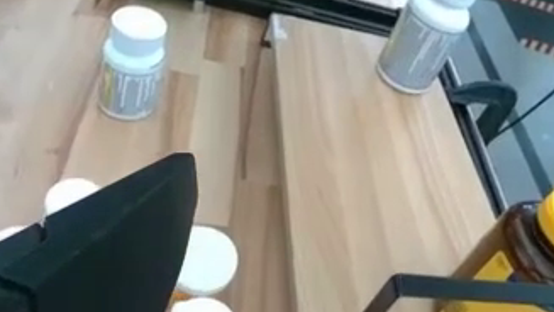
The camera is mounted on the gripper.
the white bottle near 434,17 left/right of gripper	Right
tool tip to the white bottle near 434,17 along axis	17.0 in
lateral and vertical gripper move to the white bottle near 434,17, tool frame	Right: 3.4 in; down: 3.0 in
